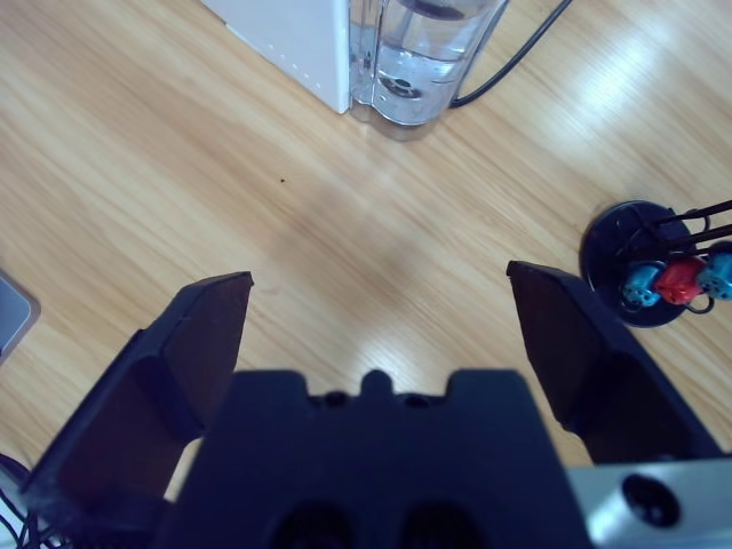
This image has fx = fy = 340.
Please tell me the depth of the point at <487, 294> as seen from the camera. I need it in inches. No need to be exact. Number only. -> 11
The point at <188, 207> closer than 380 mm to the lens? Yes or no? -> yes
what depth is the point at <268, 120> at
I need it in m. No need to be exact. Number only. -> 0.28
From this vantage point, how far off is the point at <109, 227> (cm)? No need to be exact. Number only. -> 27
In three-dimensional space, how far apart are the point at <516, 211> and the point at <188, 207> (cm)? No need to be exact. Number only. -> 27
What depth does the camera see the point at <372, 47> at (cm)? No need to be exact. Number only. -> 21
